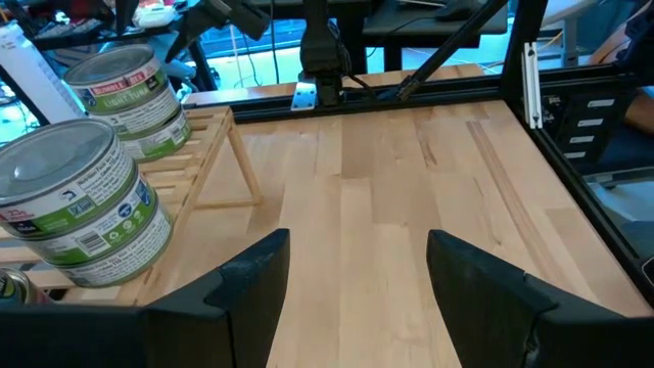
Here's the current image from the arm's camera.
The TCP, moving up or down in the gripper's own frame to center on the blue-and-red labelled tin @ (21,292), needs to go 7 cm down.
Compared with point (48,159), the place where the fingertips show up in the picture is lower.
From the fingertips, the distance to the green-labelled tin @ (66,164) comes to 19 cm.
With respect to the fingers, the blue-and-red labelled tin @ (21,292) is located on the left.
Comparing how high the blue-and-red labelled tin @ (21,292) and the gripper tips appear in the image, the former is lower.
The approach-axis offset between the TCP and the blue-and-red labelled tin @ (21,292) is 6 cm.
